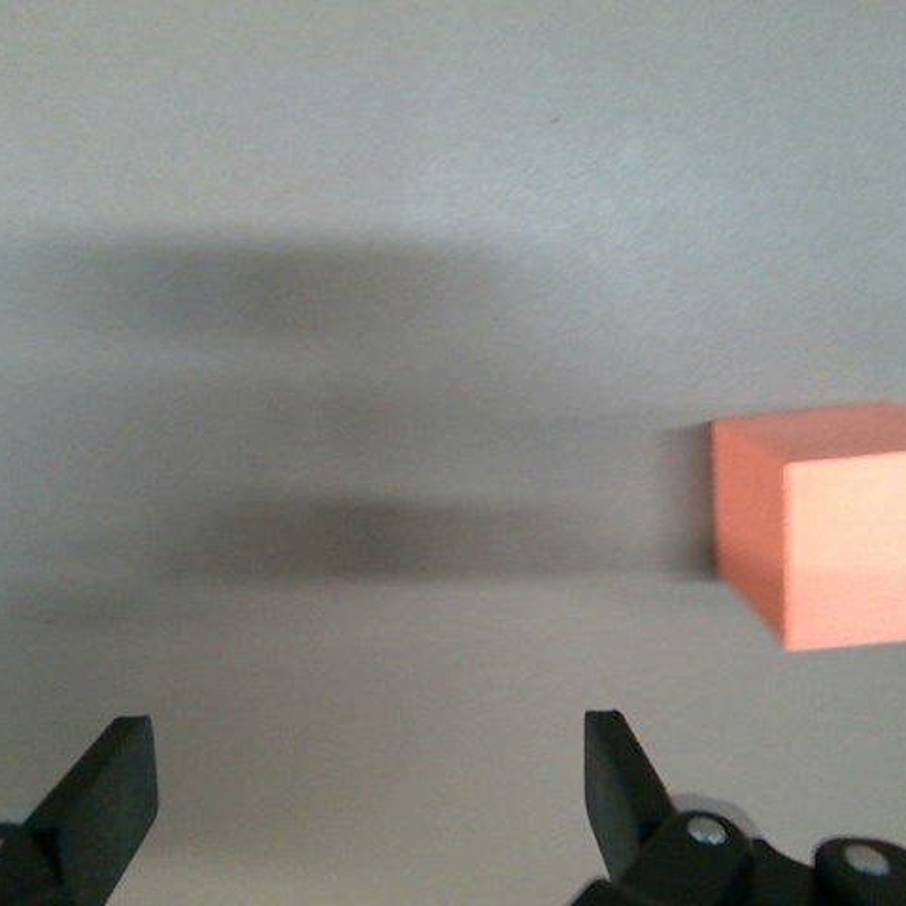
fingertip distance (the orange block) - 15.0 cm
